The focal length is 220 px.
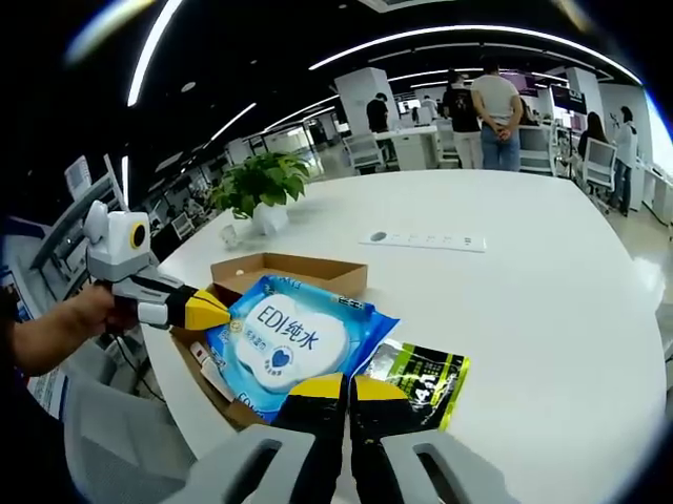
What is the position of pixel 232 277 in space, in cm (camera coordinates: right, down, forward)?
(-25.7, 1.8, 46.0)

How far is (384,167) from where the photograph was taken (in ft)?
9.95

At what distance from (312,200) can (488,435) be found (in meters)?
1.01

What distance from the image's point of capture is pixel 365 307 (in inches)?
6.01

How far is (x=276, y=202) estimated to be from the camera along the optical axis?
27.28 inches

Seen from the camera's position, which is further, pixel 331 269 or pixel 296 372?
pixel 331 269

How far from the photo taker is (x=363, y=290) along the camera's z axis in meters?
0.40

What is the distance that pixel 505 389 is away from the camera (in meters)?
0.18

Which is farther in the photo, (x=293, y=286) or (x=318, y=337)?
(x=293, y=286)

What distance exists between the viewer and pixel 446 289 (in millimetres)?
343

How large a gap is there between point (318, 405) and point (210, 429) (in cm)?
33.1

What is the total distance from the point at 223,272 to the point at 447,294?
0.46 m

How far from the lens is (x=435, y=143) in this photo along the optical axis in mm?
2760

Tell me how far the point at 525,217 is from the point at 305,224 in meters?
0.69

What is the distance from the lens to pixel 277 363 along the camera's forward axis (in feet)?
0.48

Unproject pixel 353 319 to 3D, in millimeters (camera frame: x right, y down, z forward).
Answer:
(6, 36, 156)

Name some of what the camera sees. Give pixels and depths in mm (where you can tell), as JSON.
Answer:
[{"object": "green-and-black pouch", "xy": [426, 374], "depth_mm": 243}, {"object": "white table", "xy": [546, 314]}, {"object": "box", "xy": [286, 271]}, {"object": "potted plant", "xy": [257, 184], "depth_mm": 650}, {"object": "pack", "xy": [289, 336], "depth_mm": 160}]

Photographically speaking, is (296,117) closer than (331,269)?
No
